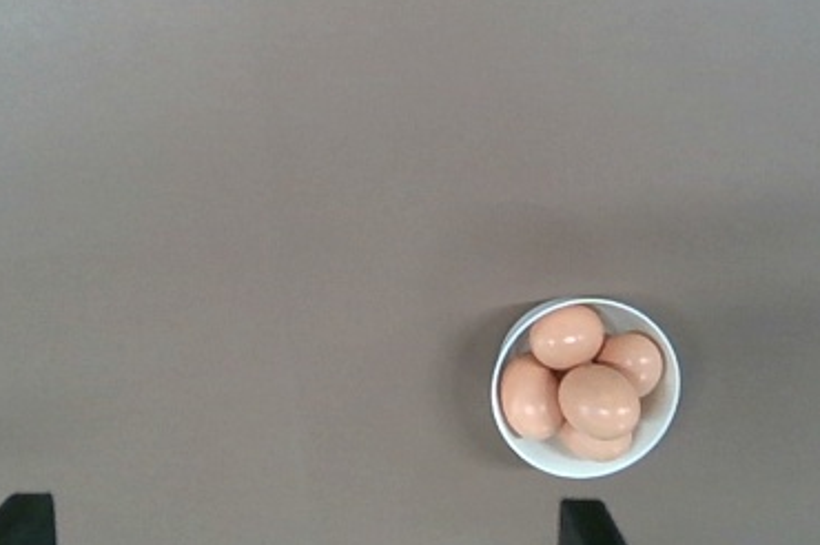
What direction, left or right, puts the gripper in line with the brown egg near (599, 399)? -> Right.
I need the distance from the fingertips to the bowl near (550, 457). -> 41.6 centimetres.
If we only count the gripper's forward direction, how far is the brown egg near (599, 399) from the fingertips? -> 33.6 centimetres.
